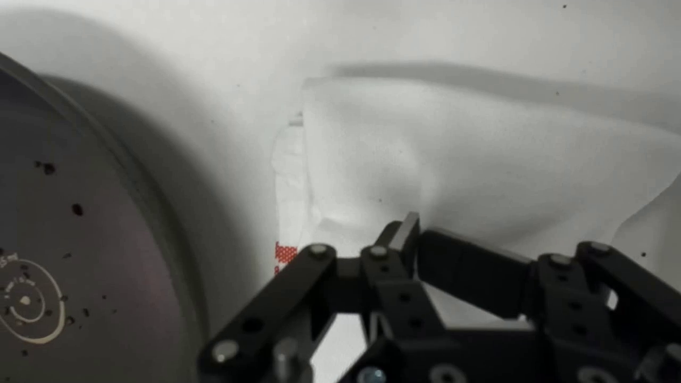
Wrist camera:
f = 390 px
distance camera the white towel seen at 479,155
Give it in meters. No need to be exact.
0.18 m
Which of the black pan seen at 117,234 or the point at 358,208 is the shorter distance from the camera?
The point at 358,208
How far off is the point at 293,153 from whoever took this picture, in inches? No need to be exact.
8 in
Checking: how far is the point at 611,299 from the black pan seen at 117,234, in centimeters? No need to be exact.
24 cm
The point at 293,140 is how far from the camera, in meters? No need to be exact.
0.20 m
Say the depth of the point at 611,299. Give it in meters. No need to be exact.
0.11 m
